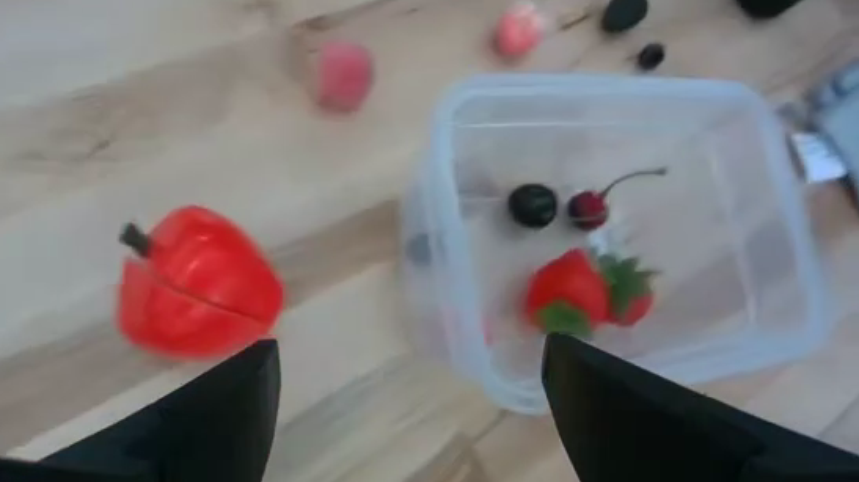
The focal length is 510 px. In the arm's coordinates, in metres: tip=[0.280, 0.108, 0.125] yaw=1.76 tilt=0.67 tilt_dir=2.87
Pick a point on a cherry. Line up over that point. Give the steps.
Cherry: pixel (591, 208)
Spot straight below the gripper: (292, 376)
Offset right in the image ≈ 0.155 m
Offset up in the image ≈ 0.091 m
Image right, in the arm's axes = (cos(yaw), sin(yaw)) = (cos(1.76), sin(1.76)) = (-0.188, 0.982)
Image up, in the arm's axes = (-sin(yaw), cos(yaw)) = (-0.982, -0.188)
Move = offset right × image right + offset up × image up = 0.155 × (-0.188, 0.982) + 0.091 × (-0.982, -0.188) = (-0.119, 0.135) m
Target = tip + move = (0.280, 0.108) + (-0.119, 0.135) = (0.161, 0.243) m
Length of the move = √((-0.119)² + 0.135²) = 0.180 m
Already lined up (within 0.02 m)? 0.180 ≥ 0.02, so no
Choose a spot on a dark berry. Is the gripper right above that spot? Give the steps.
Dark berry: pixel (533, 204)
Spot straight below the gripper: (292, 376)
Offset right in the image ≈ 0.115 m
Offset up in the image ≈ 0.086 m
Image right, in the arm's axes = (cos(yaw), sin(yaw)) = (cos(1.76), sin(1.76)) = (-0.188, 0.982)
Image up, in the arm's axes = (-sin(yaw), cos(yaw)) = (-0.982, -0.188)
Move = offset right × image right + offset up × image up = 0.115 × (-0.188, 0.982) + 0.086 × (-0.982, -0.188) = (-0.106, 0.097) m
Target = tip + move = (0.280, 0.108) + (-0.106, 0.097) = (0.174, 0.205) m
Length of the move = √((-0.106)² + 0.097²) = 0.144 m
Lined up (within 0.02 m)? 0.144 ≥ 0.02, so no
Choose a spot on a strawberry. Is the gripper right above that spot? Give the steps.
Strawberry: pixel (581, 289)
Spot straight below the gripper: (292, 376)
Offset right in the image ≈ 0.127 m
Offset up in the image ≈ 0.040 m
Image right, in the arm's axes = (cos(yaw), sin(yaw)) = (cos(1.76), sin(1.76)) = (-0.188, 0.982)
Image up, in the arm's axes = (-sin(yaw), cos(yaw)) = (-0.982, -0.188)
Move = offset right × image right + offset up × image up = 0.127 × (-0.188, 0.982) + 0.040 × (-0.982, -0.188) = (-0.063, 0.117) m
Target = tip + move = (0.280, 0.108) + (-0.063, 0.117) = (0.217, 0.225) m
Length of the move = √((-0.063)² + 0.117²) = 0.133 m
Lined up (within 0.02 m)? 0.133 ≥ 0.02, so no
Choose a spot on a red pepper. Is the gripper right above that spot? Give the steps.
Red pepper: pixel (197, 283)
Spot straight below the gripper: (292, 376)
Offset right in the image ≈ -0.044 m
Offset up in the image ≈ 0.030 m
Image right, in the arm's axes = (cos(yaw), sin(yaw)) = (cos(1.76), sin(1.76)) = (-0.188, 0.982)
Image up, in the arm's axes = (-sin(yaw), cos(yaw)) = (-0.982, -0.188)
Move = offset right × image right + offset up × image up = -0.044 × (-0.188, 0.982) + 0.030 × (-0.982, -0.188) = (-0.021, -0.049) m
Target = tip + move = (0.280, 0.108) + (-0.021, -0.049) = (0.259, 0.059) m
Length of the move = √((-0.021)² + (-0.049)²) = 0.053 m
Lined up (within 0.02 m)? 0.053 ≥ 0.02, so no
